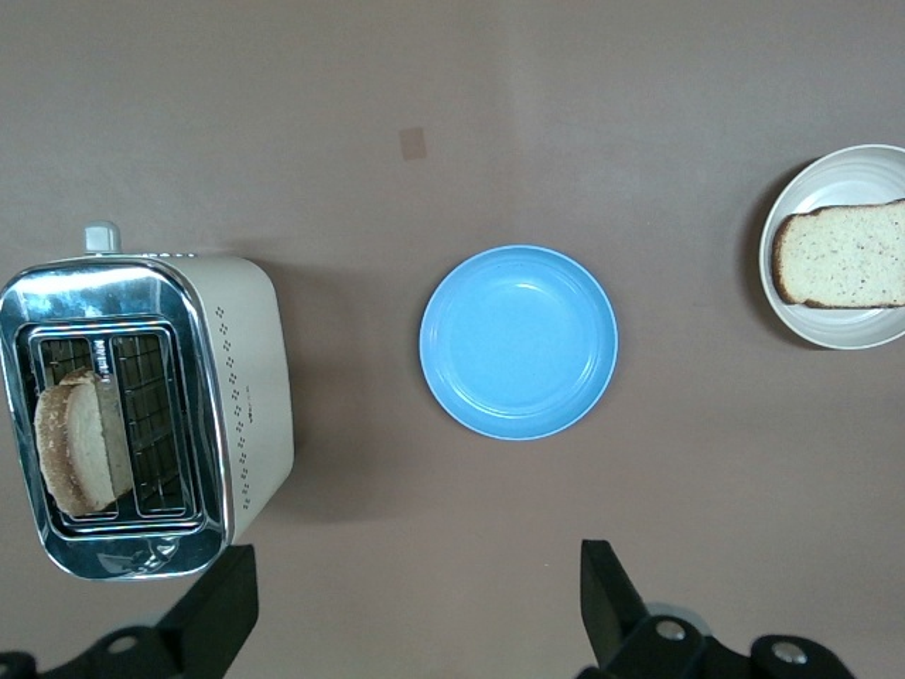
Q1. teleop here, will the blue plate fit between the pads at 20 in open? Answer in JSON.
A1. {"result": true}

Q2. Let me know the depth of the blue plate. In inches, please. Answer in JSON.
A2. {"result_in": 22.3}

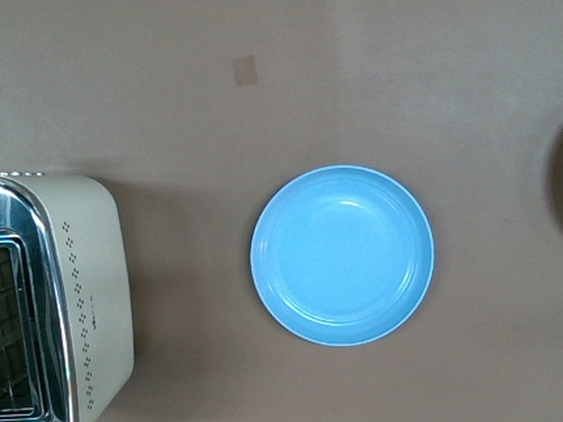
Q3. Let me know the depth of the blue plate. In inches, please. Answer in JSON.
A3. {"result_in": 22.3}

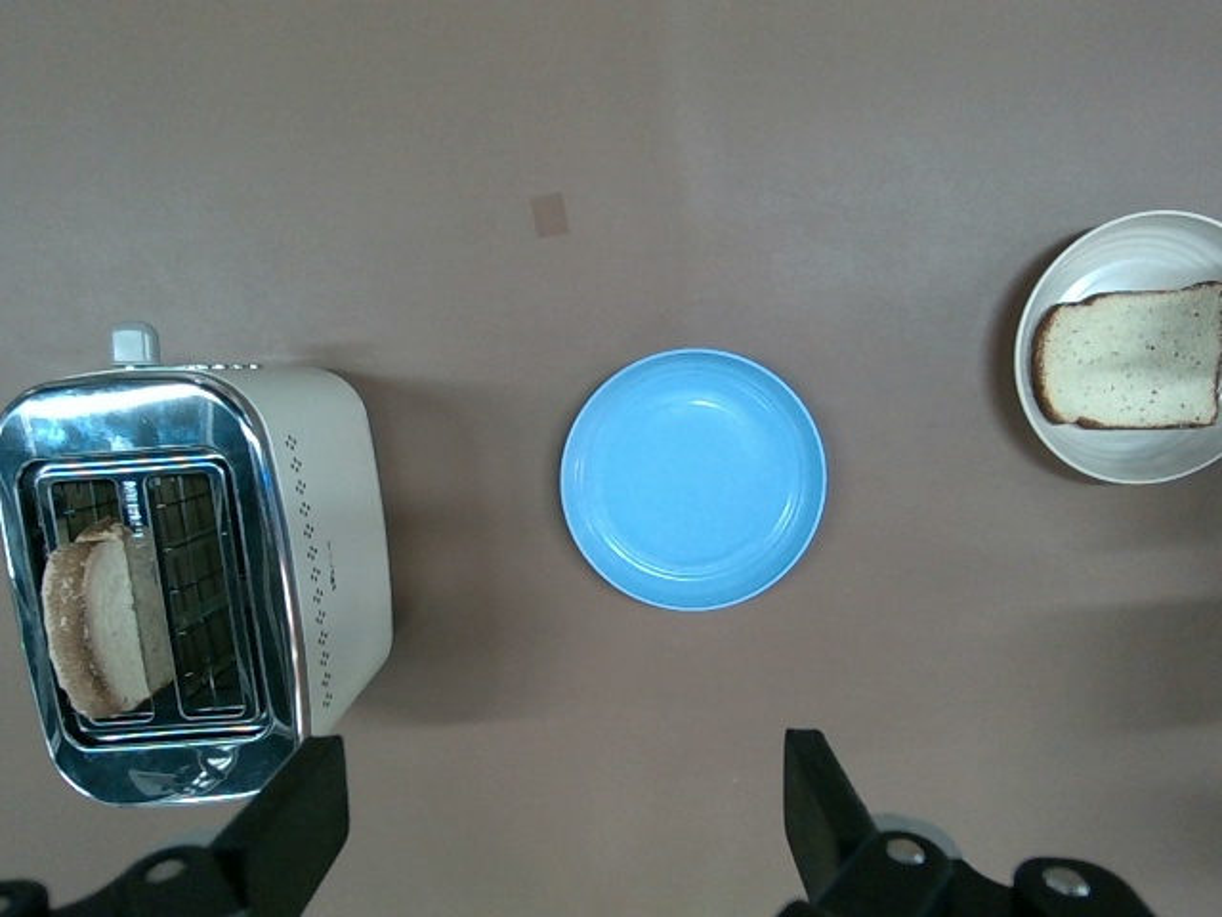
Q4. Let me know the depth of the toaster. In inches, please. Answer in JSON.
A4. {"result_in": 15.6}

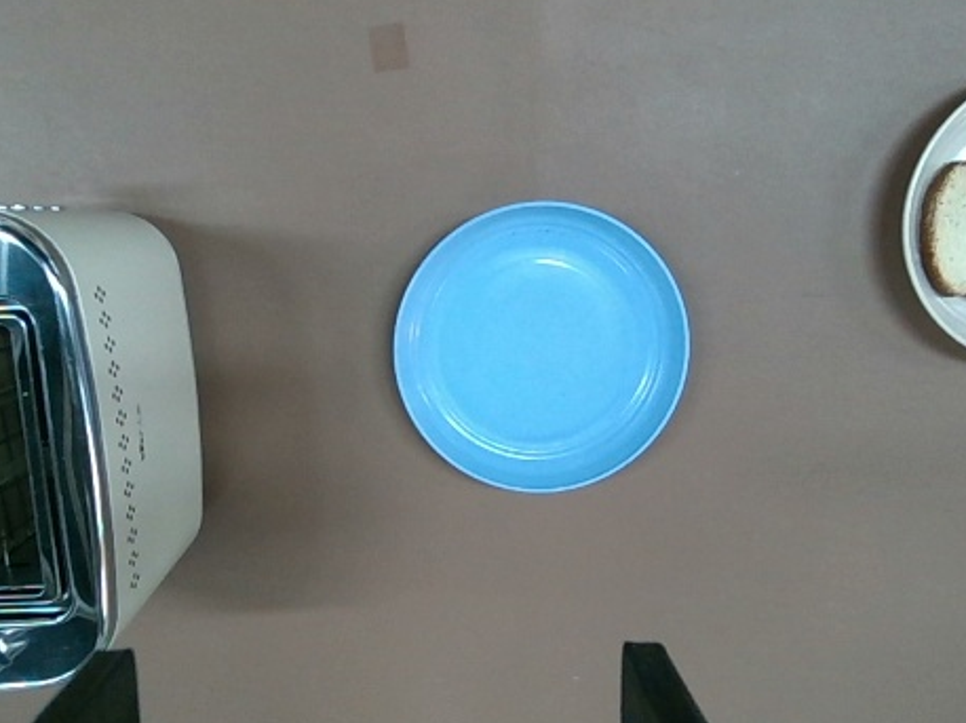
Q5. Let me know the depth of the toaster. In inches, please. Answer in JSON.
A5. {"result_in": 15.3}

